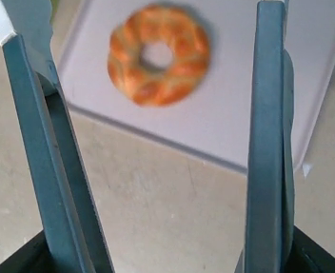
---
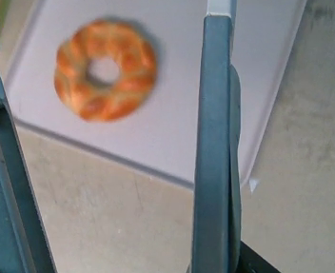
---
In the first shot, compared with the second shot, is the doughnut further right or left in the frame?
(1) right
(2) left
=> (1) right
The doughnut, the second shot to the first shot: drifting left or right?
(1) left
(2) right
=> (2) right
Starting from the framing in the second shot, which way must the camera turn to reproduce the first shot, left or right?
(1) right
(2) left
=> (2) left
